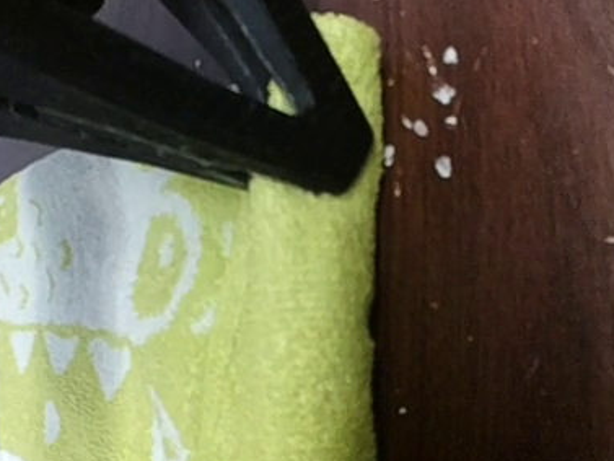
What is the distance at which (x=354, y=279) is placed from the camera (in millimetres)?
99

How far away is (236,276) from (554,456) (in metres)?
0.073

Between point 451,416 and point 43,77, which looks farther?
point 451,416

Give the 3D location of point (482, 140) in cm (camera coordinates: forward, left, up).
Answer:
(9.7, -3.3, 1.7)

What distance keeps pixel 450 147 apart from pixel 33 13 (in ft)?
0.248

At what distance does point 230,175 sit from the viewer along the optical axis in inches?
3.86

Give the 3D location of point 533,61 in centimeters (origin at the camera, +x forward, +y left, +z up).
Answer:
(9.2, -4.2, 3.1)

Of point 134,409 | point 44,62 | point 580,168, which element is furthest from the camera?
point 134,409

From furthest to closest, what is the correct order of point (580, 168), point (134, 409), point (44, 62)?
point (134, 409), point (580, 168), point (44, 62)

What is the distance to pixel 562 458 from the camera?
0.257 ft

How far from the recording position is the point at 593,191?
82 mm

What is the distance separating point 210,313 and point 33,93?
0.216 feet

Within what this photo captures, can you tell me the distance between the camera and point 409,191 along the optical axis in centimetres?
10.6

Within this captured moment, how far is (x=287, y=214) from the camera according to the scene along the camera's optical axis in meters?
0.097

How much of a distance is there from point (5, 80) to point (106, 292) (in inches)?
3.61

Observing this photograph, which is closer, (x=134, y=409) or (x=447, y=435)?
(x=447, y=435)

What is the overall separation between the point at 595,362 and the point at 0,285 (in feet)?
0.656

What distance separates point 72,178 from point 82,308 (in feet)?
0.141

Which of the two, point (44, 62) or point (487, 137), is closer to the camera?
point (44, 62)

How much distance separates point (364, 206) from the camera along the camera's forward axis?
4.08 inches

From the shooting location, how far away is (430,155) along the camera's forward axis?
104 millimetres

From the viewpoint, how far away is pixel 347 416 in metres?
0.090

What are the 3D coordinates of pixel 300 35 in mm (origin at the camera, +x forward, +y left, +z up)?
(92, 1, 34)
